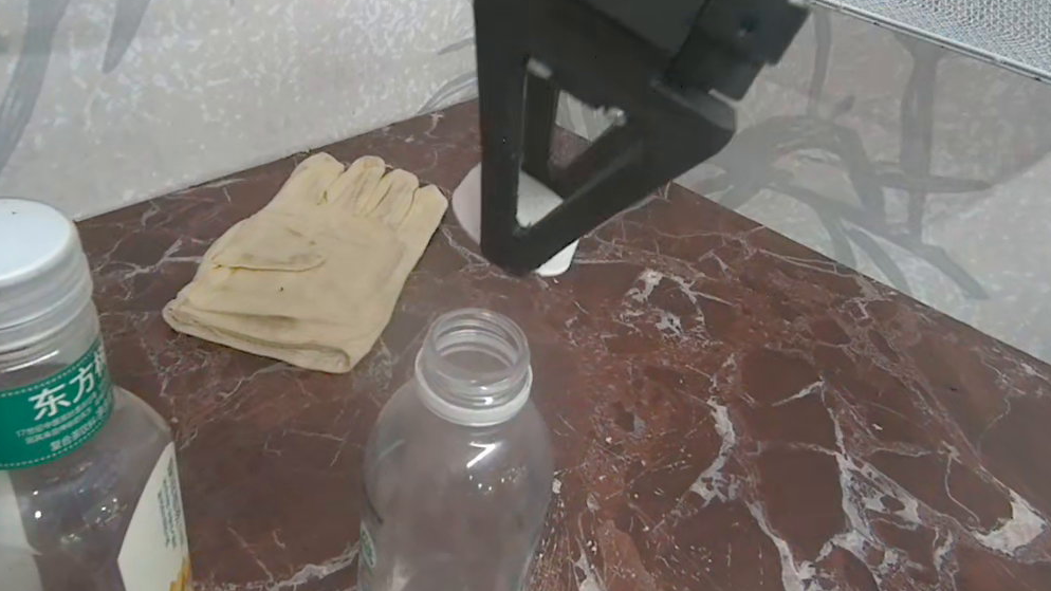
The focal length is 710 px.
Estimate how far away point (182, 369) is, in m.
0.436
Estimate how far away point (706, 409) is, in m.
0.483
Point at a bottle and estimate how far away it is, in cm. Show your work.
Location: (455, 516)
Opposite edges: (364, 496), (547, 510)
Size in the image = sqrt((547 - 364)^2 + (510 - 496)^2) = 184 px
Physical size: about 6.7 cm
Distance from the camera = focal length * physical size / size in the image = 710 * 6.7 / 184 = 25.9 cm
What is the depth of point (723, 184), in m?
0.808
